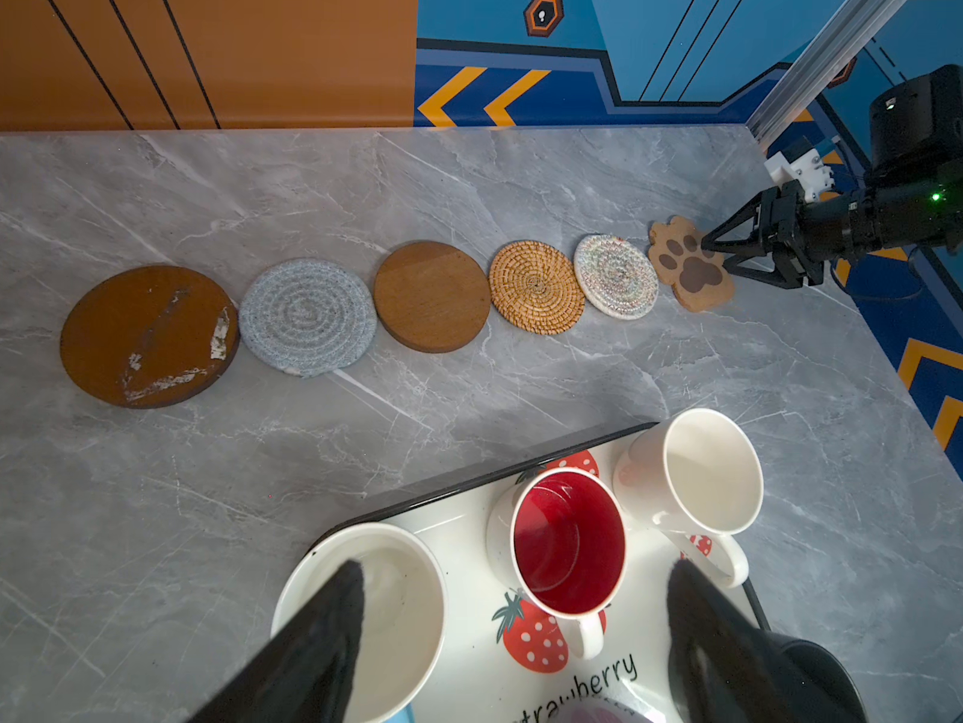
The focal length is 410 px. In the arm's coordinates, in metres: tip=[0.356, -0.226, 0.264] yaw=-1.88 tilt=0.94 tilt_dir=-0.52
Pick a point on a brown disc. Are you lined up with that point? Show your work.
Brown disc: pixel (149, 340)
Going straight down, the gripper lands at: (441, 573)
Gap right in the picture ≈ -0.218 m
Gap up in the picture ≈ 0.149 m
Picture right, in the arm's axes = (cos(yaw), sin(yaw)) = (cos(-1.88), sin(-1.88)) = (-0.304, -0.953)
Picture up, in the arm's axes = (-sin(yaw), cos(yaw)) = (0.953, -0.304)
Move = gap right · picture right + gap up · picture up = -0.218 · (-0.304, -0.953) + 0.149 · (0.953, -0.304) = (0.208, 0.162) m
Target = tip + move = (0.356, -0.226) + (0.208, 0.162) = (0.564, -0.064) m
Length of the move = √(0.208² + 0.162²) = 0.264 m
Lined up (within 0.02 m)? 0.264 ≥ 0.02, so no
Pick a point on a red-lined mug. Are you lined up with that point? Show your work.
Red-lined mug: pixel (554, 535)
Going straight down, the gripper lands at: (441, 573)
Gap right in the picture ≈ 0.102 m
Gap up in the picture ≈ 0.022 m
Picture right, in the arm's axes = (cos(yaw), sin(yaw)) = (cos(-1.88), sin(-1.88)) = (-0.304, -0.953)
Picture up, in the arm's axes = (-sin(yaw), cos(yaw)) = (0.953, -0.304)
Move = gap right · picture right + gap up · picture up = 0.102 · (-0.304, -0.953) + 0.022 · (0.953, -0.304) = (-0.010, -0.104) m
Target = tip + move = (0.356, -0.226) + (-0.010, -0.104) = (0.346, -0.330) m
Length of the move = √((-0.010)² + (-0.104)²) = 0.104 m
Lined up (within 0.02 m)? 0.104 ≥ 0.02, so no
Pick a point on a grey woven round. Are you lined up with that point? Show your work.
Grey woven round: pixel (306, 309)
Going straight down, the gripper lands at: (441, 573)
Gap right in the picture ≈ -0.118 m
Gap up in the picture ≈ 0.191 m
Picture right, in the arm's axes = (cos(yaw), sin(yaw)) = (cos(-1.88), sin(-1.88)) = (-0.304, -0.953)
Picture up, in the arm's axes = (-sin(yaw), cos(yaw)) = (0.953, -0.304)
Move = gap right · picture right + gap up · picture up = -0.118 · (-0.304, -0.953) + 0.191 · (0.953, -0.304) = (0.218, 0.054) m
Target = tip + move = (0.356, -0.226) + (0.218, 0.054) = (0.574, -0.172) m
Length of the move = √(0.218² + 0.054²) = 0.225 m
Lined up (within 0.02 m)? 0.225 ≥ 0.02, so no
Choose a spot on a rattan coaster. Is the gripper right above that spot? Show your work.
Rattan coaster: pixel (538, 297)
Going straight down, the gripper lands at: (441, 573)
Gap right in the picture ≈ 0.095 m
Gap up in the picture ≈ 0.237 m
Picture right, in the arm's axes = (cos(yaw), sin(yaw)) = (cos(-1.88), sin(-1.88)) = (-0.304, -0.953)
Picture up, in the arm's axes = (-sin(yaw), cos(yaw)) = (0.953, -0.304)
Move = gap right · picture right + gap up · picture up = 0.095 · (-0.304, -0.953) + 0.237 · (0.953, -0.304) = (0.197, -0.163) m
Target = tip + move = (0.356, -0.226) + (0.197, -0.163) = (0.553, -0.389) m
Length of the move = √(0.197² + (-0.163)²) = 0.256 m
Lined up (within 0.02 m)? 0.256 ≥ 0.02, so no
